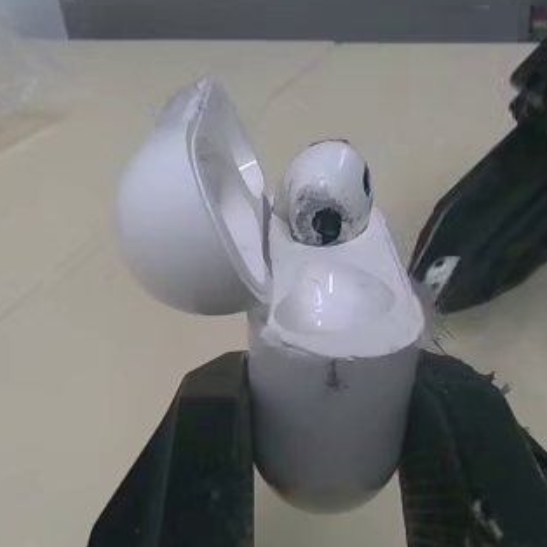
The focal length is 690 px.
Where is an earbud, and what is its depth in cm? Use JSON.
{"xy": [323, 202], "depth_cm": 8.3}
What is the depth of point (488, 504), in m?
0.063
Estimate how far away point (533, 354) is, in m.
0.216
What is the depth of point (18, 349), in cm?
28.0
